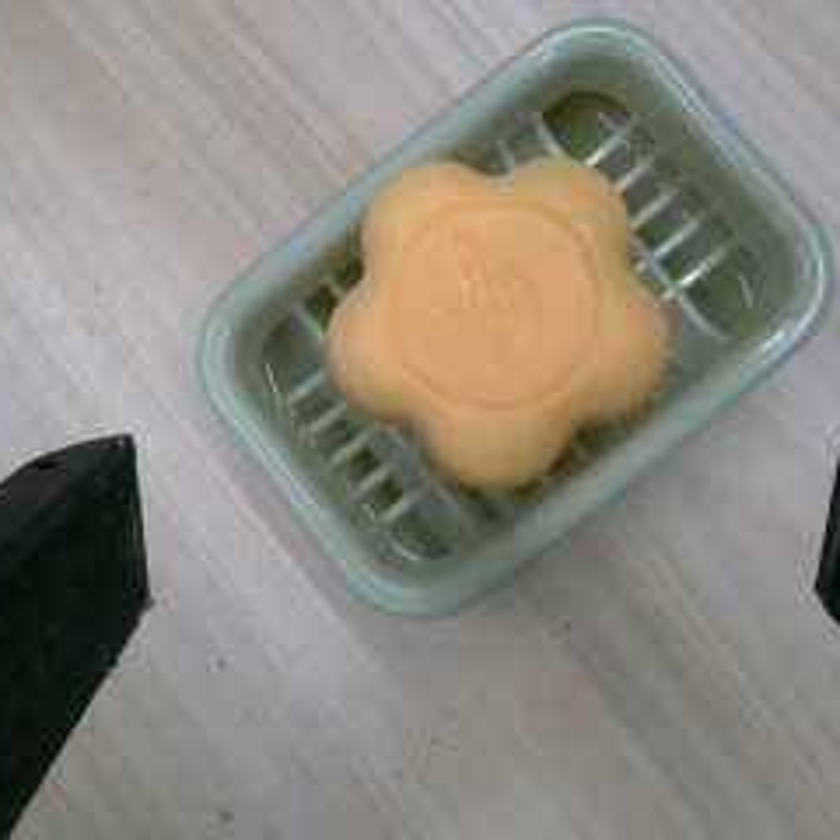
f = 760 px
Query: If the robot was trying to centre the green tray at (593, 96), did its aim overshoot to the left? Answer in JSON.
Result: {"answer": "yes"}
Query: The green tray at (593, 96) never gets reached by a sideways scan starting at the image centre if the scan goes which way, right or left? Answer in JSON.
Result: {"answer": "left"}
